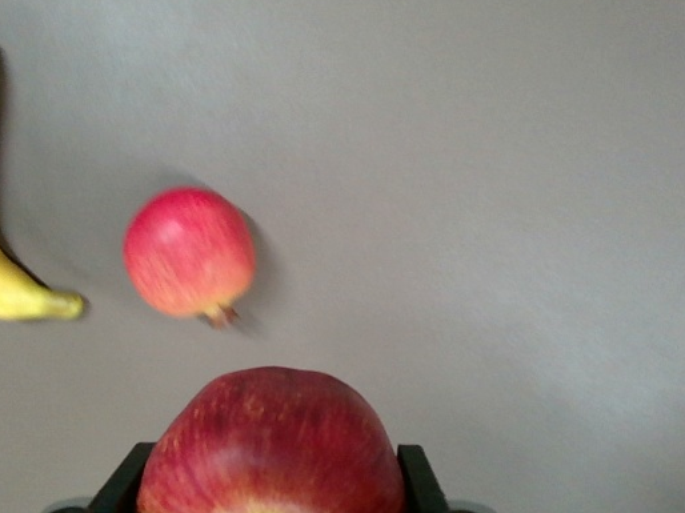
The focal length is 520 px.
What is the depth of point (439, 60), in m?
0.330
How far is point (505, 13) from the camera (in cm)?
32.4
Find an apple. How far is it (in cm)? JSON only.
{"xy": [272, 491], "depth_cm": 11.3}
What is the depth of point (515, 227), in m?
0.345
